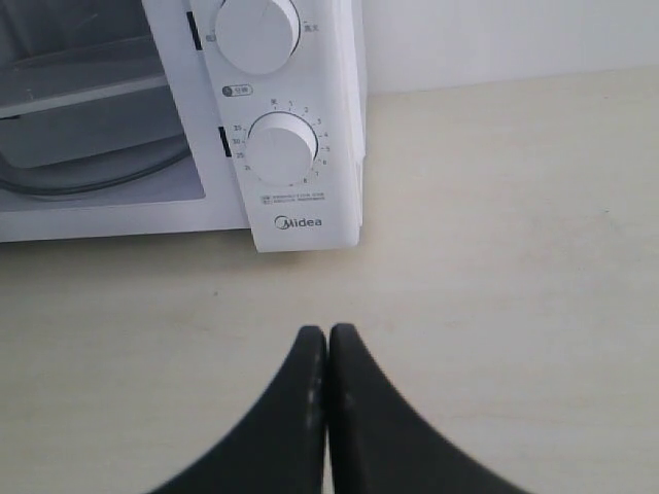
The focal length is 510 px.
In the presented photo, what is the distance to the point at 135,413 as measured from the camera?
31.7 cm

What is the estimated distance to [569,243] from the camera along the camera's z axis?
1.277 ft

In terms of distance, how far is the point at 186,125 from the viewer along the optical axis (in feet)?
1.14

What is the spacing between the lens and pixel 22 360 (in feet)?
1.20

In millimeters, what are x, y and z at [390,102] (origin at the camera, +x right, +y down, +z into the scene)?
(80, -156, 643)

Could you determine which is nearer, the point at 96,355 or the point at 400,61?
the point at 96,355

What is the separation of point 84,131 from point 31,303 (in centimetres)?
16.3

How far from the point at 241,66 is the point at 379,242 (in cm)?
19.1

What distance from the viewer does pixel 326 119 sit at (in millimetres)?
315

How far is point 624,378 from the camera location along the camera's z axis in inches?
11.50

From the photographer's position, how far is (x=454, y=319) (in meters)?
0.34

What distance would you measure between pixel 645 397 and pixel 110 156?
464 mm

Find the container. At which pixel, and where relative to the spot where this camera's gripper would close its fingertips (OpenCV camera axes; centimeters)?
[82,113], offset (-22.3, -13.4, 34.8)

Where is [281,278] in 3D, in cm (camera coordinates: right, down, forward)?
(-3.6, 4.2, 39.9)

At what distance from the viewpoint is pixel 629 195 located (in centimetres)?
42.7

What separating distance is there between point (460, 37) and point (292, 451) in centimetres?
62.3

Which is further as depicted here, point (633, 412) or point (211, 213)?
point (211, 213)

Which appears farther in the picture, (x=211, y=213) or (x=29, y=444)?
(x=211, y=213)
